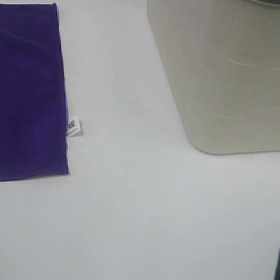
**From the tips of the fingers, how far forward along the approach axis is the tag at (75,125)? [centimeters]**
36.2 cm from the fingertips.

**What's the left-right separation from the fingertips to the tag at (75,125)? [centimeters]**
Best guess: 5.2 cm to the left.

